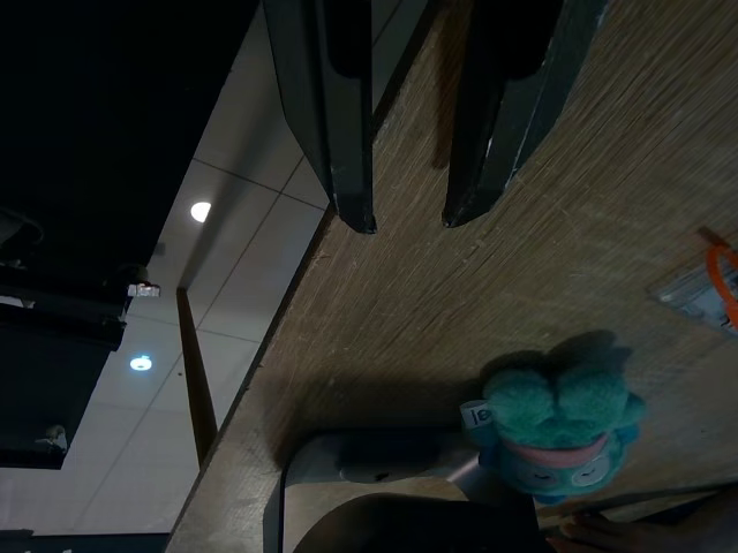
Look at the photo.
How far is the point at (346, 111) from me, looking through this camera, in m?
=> The point at (346, 111) sits about 0.07 m away.
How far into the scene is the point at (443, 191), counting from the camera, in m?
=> I'd estimate 0.14 m.
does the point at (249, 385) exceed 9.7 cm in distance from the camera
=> yes
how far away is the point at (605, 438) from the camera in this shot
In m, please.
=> 0.24 m from the camera.
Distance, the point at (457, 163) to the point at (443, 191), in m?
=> They're about 0.04 m apart.
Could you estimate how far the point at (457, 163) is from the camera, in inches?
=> Around 4 in.
